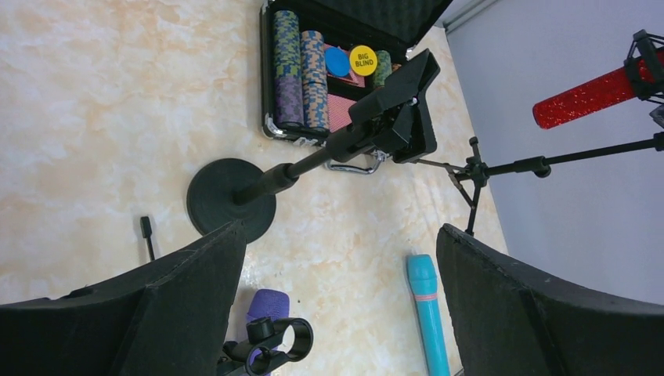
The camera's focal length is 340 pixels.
distance camera the stand at <231, 192>
Use cm. Tell me briefly. 40.8 centimeters or so.
Does the stand at <231, 192> sit on the left-hand side of the gripper in this picture? Answer yes or no. yes
In order to align with the red mic, should the arm translate left or right? Tell me briefly. Confirmed: right.
tcp to the red mic along the approach axis, how far
Use cm. Tell me briefly. Roughly 26.0 centimeters.
